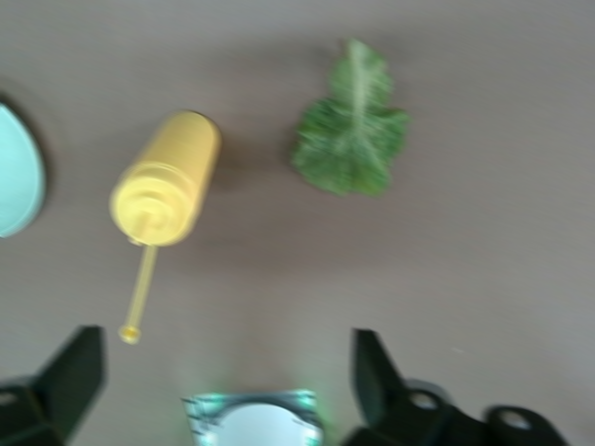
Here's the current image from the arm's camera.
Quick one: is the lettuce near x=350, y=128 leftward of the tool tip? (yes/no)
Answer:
no
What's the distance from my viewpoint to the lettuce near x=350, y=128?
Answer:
44.4 cm
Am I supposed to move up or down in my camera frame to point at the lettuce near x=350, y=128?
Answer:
up
